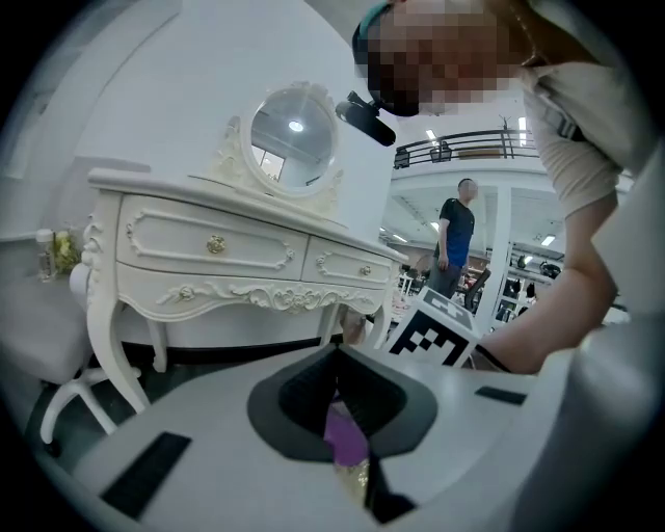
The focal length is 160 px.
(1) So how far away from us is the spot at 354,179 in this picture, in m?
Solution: 0.898 m
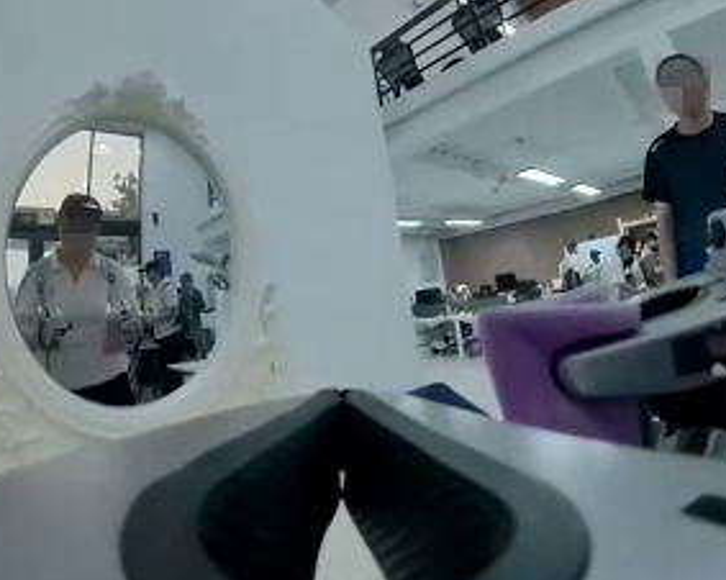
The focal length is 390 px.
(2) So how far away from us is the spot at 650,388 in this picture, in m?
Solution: 0.163 m
